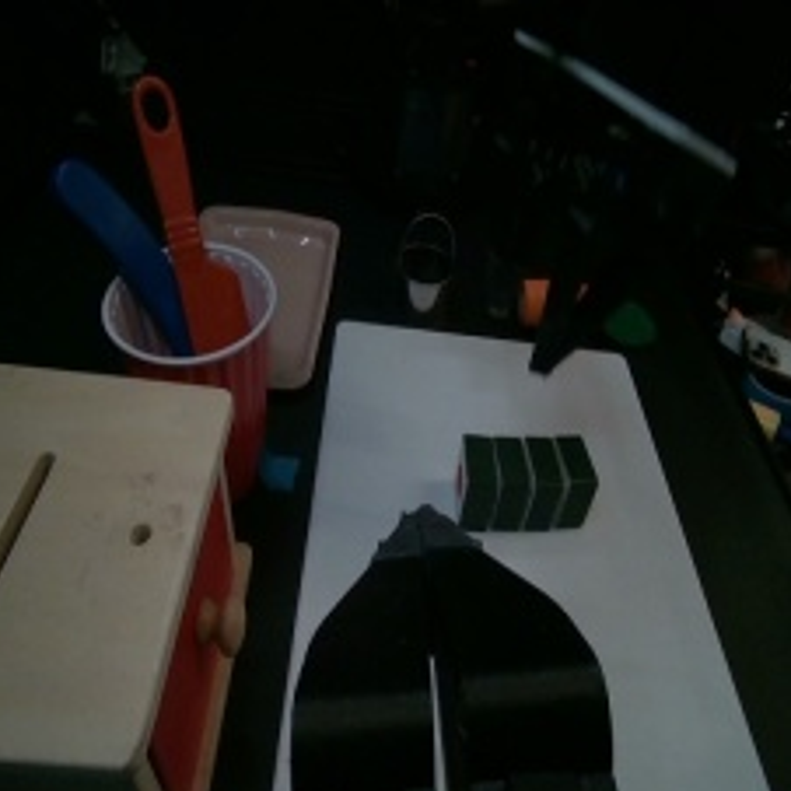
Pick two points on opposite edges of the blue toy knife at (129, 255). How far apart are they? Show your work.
Physical size ≈ 2.5 cm
Opposite edges: (116, 265), (153, 238)
Size in pixels = sqrt((153 - 116)^2 + (265 - 238)^2) = 46 px
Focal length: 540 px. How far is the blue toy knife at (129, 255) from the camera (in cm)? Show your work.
Distance from the camera = focal length * physical size / size in pixels = 540 * 2.5 / 46 = 29.3 cm
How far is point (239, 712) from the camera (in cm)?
28.6
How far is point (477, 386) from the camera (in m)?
0.46
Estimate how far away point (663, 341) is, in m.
0.53
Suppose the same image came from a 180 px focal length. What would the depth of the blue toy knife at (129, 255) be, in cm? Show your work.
Distance from the camera = focal length * physical size / size in pixels = 180 * 2.5 / 46 = 9.8 cm
